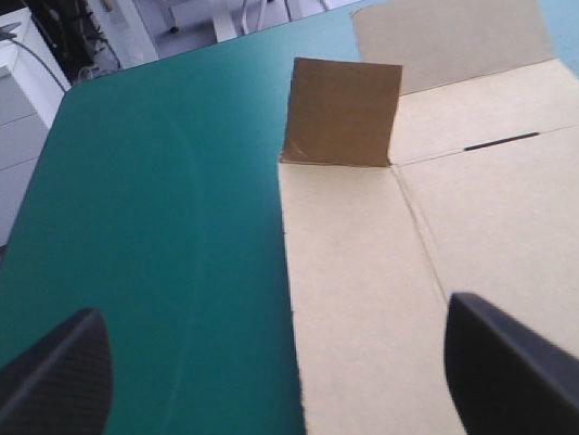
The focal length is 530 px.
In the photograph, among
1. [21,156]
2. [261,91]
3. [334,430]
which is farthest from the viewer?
[21,156]

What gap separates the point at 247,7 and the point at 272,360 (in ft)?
8.009

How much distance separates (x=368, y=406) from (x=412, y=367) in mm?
37

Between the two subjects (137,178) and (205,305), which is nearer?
(205,305)

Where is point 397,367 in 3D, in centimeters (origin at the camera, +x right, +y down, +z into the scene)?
(6.5, 9.1, 33.5)

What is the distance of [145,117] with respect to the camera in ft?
2.044

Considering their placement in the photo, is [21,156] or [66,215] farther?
[21,156]

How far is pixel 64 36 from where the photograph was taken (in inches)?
76.56

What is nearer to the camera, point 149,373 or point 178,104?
point 149,373

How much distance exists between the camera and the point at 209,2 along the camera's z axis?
264.1cm

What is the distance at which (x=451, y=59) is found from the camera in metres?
0.527

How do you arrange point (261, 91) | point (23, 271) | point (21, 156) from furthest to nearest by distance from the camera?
point (21, 156) > point (261, 91) > point (23, 271)

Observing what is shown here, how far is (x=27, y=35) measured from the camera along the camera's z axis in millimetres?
1627

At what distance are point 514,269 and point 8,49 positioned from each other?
1610 mm

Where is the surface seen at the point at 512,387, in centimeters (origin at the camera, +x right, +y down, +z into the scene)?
(3.7, 2.8, 9.3)

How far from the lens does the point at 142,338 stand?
1.301ft

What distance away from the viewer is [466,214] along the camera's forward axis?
1.336ft

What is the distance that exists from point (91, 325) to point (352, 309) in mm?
279

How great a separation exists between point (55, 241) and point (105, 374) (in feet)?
1.387

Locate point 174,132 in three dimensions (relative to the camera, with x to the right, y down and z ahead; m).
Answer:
(-0.128, -0.094, 0.585)

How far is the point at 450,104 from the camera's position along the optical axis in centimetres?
50.5

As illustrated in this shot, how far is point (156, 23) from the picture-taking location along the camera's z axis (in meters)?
2.676

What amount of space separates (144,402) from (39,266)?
7.58 inches
